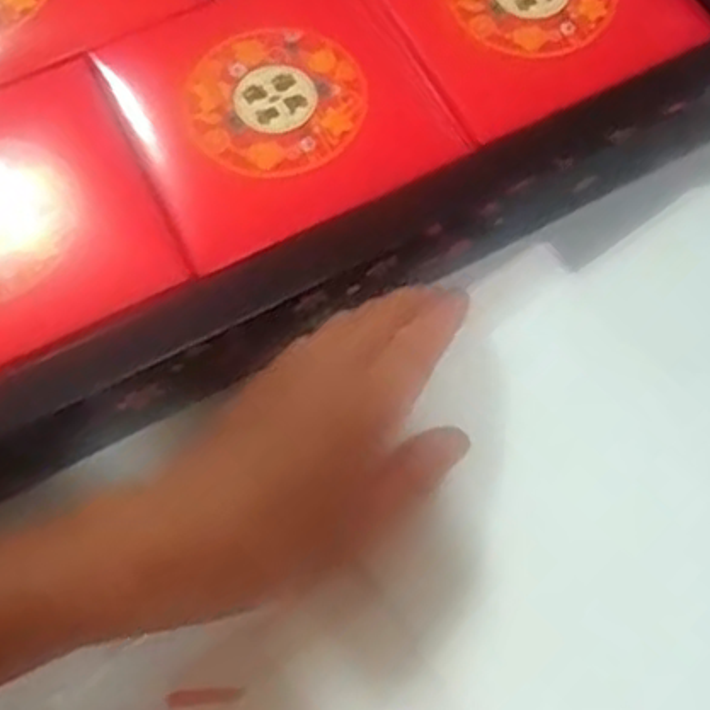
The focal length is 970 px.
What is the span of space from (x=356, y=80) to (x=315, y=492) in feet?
0.679

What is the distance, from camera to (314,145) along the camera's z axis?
1.361ft

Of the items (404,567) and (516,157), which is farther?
(516,157)

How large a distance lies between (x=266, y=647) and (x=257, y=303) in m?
0.125

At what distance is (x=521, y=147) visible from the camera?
39.0 centimetres

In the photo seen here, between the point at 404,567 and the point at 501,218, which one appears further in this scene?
the point at 501,218

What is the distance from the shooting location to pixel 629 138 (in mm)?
404

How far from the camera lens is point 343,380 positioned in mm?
327

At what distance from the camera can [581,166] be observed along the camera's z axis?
1.344 ft

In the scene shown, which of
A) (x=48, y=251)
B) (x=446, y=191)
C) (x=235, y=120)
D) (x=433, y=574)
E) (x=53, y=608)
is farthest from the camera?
(x=48, y=251)

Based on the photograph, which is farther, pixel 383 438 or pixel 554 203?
pixel 554 203

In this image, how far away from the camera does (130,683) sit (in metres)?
0.377

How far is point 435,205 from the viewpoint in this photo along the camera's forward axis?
380 mm

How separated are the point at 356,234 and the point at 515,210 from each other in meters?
0.078

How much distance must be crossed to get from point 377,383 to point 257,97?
16.5cm

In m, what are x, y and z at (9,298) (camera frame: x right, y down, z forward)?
(-0.167, -0.028, 0.483)

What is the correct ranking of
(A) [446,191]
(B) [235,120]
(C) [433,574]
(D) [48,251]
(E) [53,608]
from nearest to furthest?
1. (E) [53,608]
2. (C) [433,574]
3. (A) [446,191]
4. (B) [235,120]
5. (D) [48,251]

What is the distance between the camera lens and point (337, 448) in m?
0.313

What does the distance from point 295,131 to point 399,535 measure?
18.0 cm

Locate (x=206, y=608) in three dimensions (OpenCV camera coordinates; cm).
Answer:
(-4.5, 7.7, 30.3)

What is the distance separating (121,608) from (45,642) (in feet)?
0.088

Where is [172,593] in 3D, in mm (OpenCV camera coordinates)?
(-54, 71, 299)

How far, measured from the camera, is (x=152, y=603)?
0.299 meters
